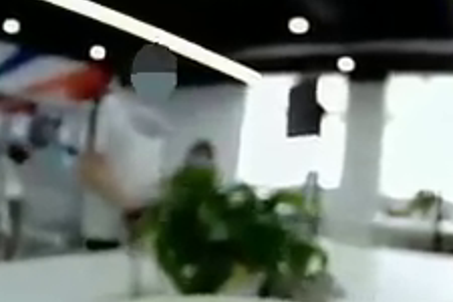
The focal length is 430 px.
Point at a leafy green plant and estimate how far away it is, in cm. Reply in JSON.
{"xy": [216, 236], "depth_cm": 72.4}
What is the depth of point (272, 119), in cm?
637.3
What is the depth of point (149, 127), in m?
1.715
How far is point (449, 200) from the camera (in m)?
4.919
